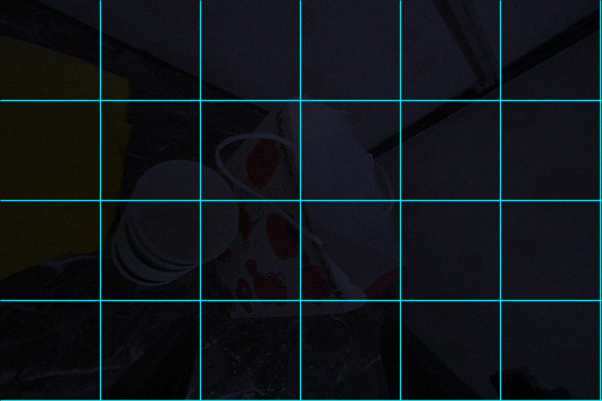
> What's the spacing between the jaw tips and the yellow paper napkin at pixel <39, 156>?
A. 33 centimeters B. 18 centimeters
A. 33 centimeters
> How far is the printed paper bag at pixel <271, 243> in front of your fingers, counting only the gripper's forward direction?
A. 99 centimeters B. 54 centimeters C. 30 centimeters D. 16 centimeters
D. 16 centimeters
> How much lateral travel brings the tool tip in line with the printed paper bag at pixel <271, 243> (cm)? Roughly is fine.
2 centimeters to the left.
